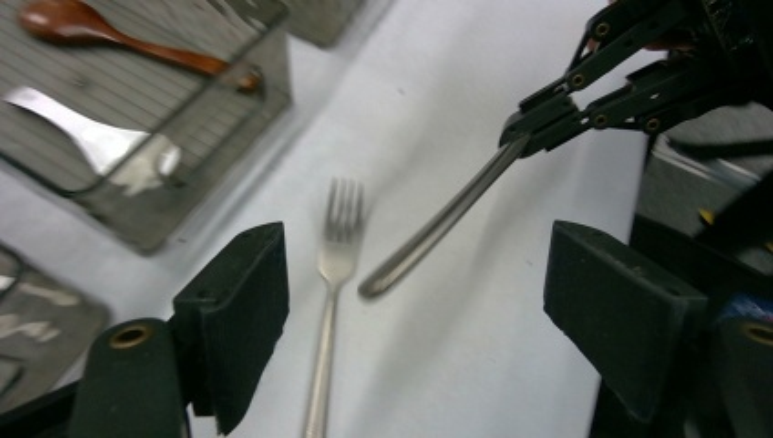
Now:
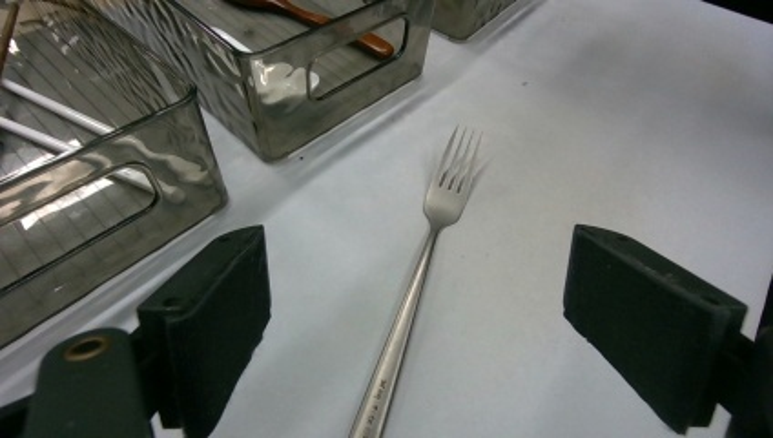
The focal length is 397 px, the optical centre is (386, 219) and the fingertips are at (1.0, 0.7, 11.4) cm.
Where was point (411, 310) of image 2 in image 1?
[324, 382]
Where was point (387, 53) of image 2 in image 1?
[251, 87]
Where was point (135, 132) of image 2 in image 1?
out of view
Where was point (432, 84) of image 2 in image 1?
[307, 112]
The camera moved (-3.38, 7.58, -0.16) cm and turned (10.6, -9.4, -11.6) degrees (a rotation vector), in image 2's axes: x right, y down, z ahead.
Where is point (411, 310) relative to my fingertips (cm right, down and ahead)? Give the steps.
Match in image 1: (324, 382)
Lens distortion: small
Corrected for the turn = (324, 382) rotated by (-10.6, 9.4, 11.6) degrees = (345, 460)
Disparity in y = 460 − 310 = 150 px
Pixels from centre = 460 − 219 = 241 px
Depth = (focal length × move down − pixels from centre × move ahead) / disparity = (397 × 7.58 − 241 × (-0.16)) / 150 = (3009.26 − (-38.56)) / 150 = 3047.82 / 150 = 20.3 cm
Right of the camera = (x − centre x) × depth / focal length = (411 − 386) × 20.3 / 397 = 1.3 cm
Down from the camera = (y − centre y) × depth / focal length = (310 − 219) × 20.3 / 397 = 4.7 cm
From the fingertips = (right, down, depth) − fingertips = (1.3, 4.7, 20.3) − (1.0, 0.7, 11.4) = (0.3, 4.0, 8.9) cm
Is that point where the fingertips would close? no
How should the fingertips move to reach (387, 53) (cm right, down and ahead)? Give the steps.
Match in image 1: (251, 87)
Lens distortion: small
Corrected for the turn = (251, 87) rotated by (-10.6, 9.4, 11.6) degrees = (344, 152)
Disparity in y = 152 − 53 = 99 px
Pixels from centre = 152 − 219 = -67 px
Depth = (focal length × move down − pixels from centre × move ahead) / disparity = (397 × 7.58 − (-67) × (-0.16)) / 99 = (3009.26 − 10.72) / 99 = 2998.54 / 99 = 30.3 cm
Right of the camera = (x − centre x) × depth / focal length = (387 − 386) × 30.3 / 397 = 0.1 cm
Down from the camera = (y − centre y) × depth / focal length = (53 − 219) × 30.3 / 397 = -12.7 cm
From the fingertips = (right, down, depth) − fingertips = (0.1, -12.7, 30.3) − (1.0, 0.7, 11.4) = (-0.9, -13.4, 18.9) cm
Is that point where the fingertips would close? no
